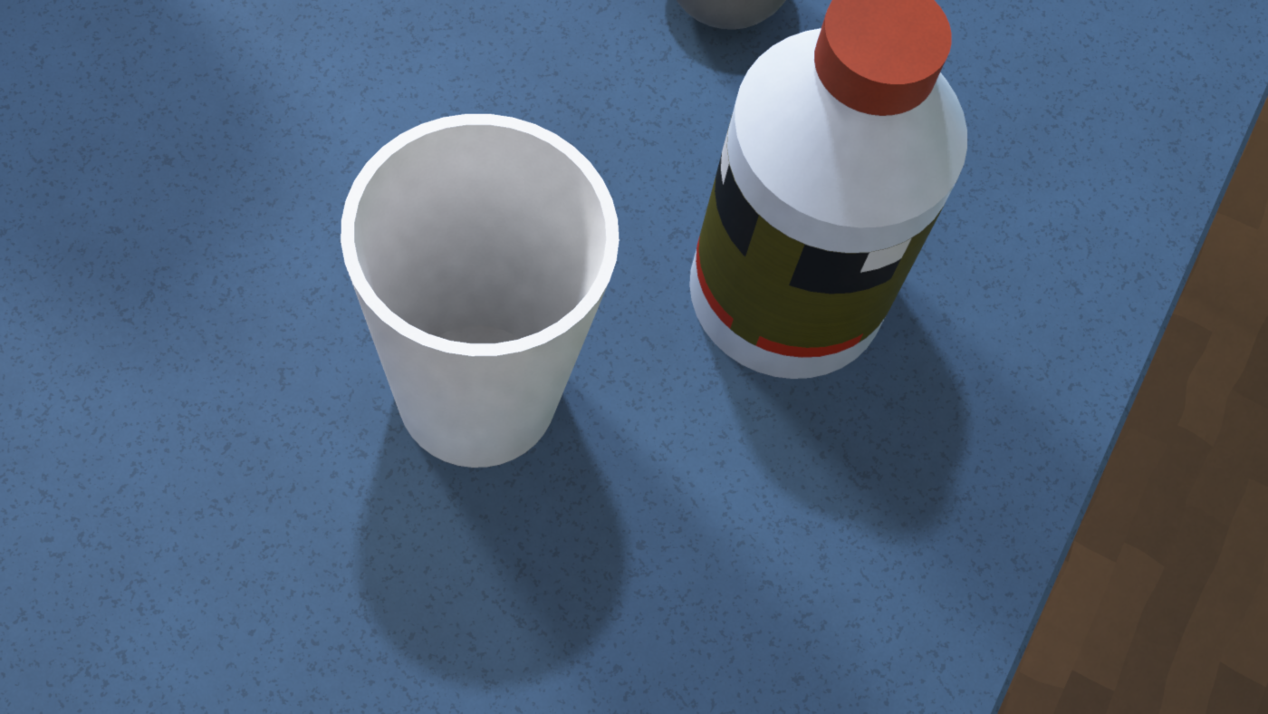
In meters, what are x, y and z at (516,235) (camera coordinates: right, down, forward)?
(-0.031, -0.032, 0.440)

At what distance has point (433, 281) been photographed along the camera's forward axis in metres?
0.45

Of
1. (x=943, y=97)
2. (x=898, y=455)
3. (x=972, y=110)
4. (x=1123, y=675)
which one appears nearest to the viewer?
(x=943, y=97)

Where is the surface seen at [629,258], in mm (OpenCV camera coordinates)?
(-1, -30, 500)

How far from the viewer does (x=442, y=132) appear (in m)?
0.40

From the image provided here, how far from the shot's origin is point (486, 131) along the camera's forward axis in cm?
40.5

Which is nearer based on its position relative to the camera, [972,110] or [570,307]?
[570,307]

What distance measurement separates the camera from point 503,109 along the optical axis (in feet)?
1.70

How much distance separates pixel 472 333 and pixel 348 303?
0.04m

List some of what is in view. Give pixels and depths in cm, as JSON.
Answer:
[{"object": "bottle", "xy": [828, 187], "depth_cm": 40.2}]

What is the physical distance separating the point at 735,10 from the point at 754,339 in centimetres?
11.1

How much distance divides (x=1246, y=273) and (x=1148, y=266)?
1138mm

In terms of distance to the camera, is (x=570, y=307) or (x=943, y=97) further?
(x=570, y=307)

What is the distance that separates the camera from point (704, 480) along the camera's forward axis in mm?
472

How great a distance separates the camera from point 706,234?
1.522 feet

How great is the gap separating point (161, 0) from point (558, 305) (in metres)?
0.18

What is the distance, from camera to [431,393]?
1.345 feet

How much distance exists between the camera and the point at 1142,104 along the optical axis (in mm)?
543
